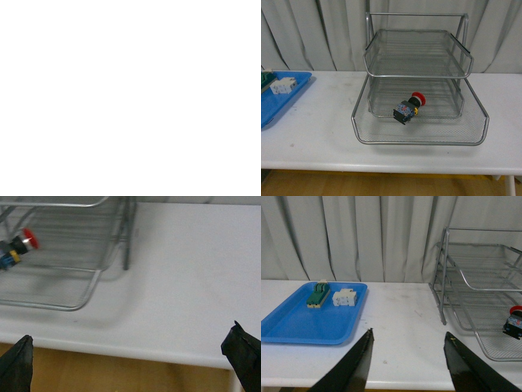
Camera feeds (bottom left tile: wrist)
Estimate the left/right move needed to align the gripper with the rack at pixel (x=5, y=301). (in cm) Roughly is fine. Digits only. Positive means right.
-13

What's the left-right separation from the fingertips to the button at pixel (x=9, y=249) (cm)? Roughly is fine. Digits only. Count right as positive.
-15

What is the forward (approach-axis) distance from the jaw tips to the button at pixel (x=9, y=249) (cm)? Roughly is fine. Digits only.
26

